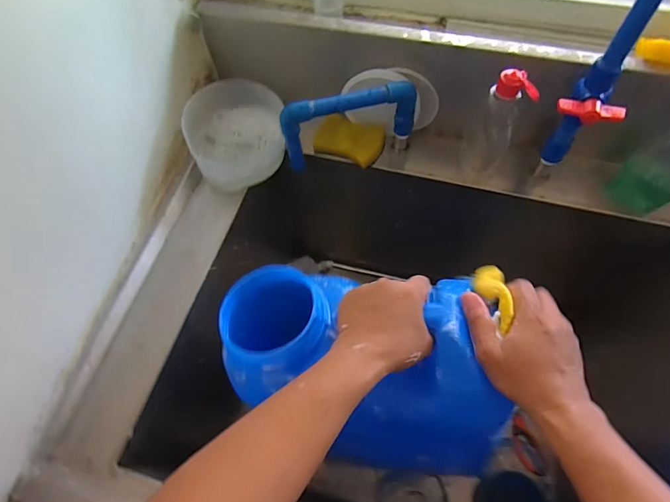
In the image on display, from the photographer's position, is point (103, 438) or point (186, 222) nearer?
point (103, 438)

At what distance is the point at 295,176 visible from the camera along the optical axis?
87.4 centimetres

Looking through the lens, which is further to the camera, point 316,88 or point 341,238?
point 341,238

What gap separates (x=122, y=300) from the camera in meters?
0.499

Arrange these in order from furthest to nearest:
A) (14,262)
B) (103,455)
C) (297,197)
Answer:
(297,197), (103,455), (14,262)

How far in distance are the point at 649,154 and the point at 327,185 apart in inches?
22.36

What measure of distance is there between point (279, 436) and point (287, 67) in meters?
0.487

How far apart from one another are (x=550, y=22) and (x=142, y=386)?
0.686m

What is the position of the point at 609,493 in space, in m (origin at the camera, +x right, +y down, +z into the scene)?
(0.199, 0.176, 0.295)

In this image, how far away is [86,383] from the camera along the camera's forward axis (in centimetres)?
45.5

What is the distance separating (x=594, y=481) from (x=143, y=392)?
443 millimetres

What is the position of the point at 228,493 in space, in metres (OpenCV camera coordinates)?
(-0.072, 0.164, 0.271)

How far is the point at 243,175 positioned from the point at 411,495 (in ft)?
2.035

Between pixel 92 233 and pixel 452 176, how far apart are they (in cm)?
47.7

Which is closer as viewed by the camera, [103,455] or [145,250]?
[103,455]

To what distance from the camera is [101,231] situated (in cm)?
47.8

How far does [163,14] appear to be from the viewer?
1.750 ft

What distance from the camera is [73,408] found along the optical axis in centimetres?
44.5

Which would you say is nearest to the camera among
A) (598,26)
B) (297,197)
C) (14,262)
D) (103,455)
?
(14,262)

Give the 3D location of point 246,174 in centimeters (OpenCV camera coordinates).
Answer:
(-12.6, -10.9, 56.6)

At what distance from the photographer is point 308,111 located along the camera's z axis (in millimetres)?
496

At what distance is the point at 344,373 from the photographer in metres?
0.341

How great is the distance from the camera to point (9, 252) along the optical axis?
34.8cm
